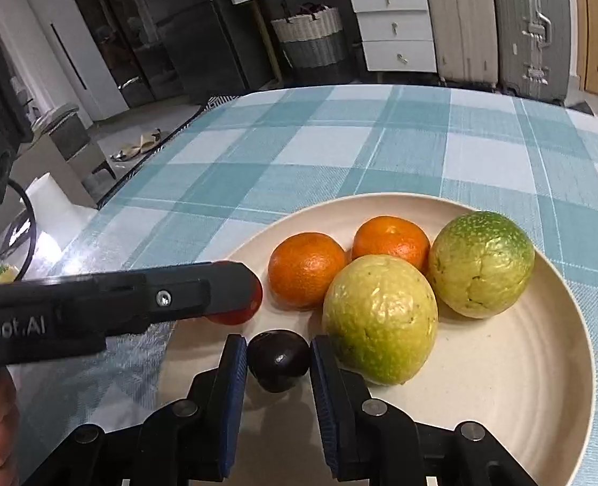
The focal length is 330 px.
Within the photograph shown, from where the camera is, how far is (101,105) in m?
2.552

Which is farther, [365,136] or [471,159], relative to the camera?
[365,136]

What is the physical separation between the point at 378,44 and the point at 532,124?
137.2 cm

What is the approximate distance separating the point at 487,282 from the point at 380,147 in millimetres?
188

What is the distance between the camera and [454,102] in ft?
1.034

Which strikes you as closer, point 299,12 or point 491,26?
point 491,26

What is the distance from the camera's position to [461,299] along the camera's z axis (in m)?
0.127

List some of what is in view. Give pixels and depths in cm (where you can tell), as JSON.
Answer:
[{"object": "dark plum", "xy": [279, 359], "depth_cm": 11.3}, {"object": "cream plate", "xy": [544, 437]}]

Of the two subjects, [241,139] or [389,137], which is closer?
[389,137]

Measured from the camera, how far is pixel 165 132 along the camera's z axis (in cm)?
185.8

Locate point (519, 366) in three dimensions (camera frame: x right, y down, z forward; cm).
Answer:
(10.4, 5.4, 12.0)

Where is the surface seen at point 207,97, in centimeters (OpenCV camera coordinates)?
(-59.8, -98.7, 199.4)

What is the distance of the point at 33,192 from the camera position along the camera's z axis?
0.417 meters

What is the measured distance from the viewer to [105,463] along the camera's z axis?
0.176 ft

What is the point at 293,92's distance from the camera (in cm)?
42.9

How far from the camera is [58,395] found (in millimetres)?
171

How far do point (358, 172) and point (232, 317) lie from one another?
0.545 ft

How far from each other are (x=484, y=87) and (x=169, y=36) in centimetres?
183.3
